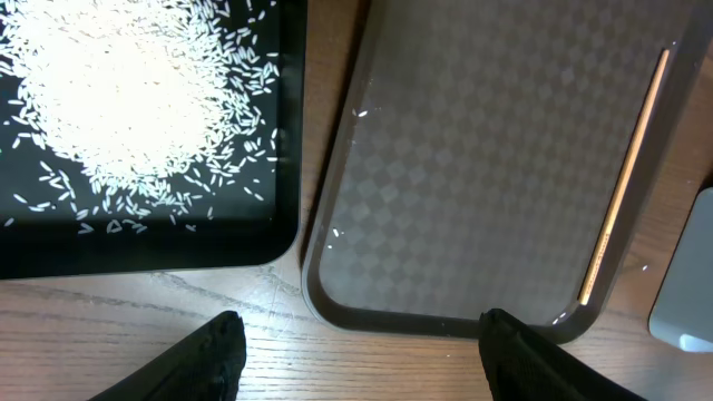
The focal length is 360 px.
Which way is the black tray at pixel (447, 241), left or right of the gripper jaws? Right.
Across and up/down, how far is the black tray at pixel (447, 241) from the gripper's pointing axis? Right by 2.8 in / down by 3.4 in.
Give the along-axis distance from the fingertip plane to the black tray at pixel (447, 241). About 7.0 in.
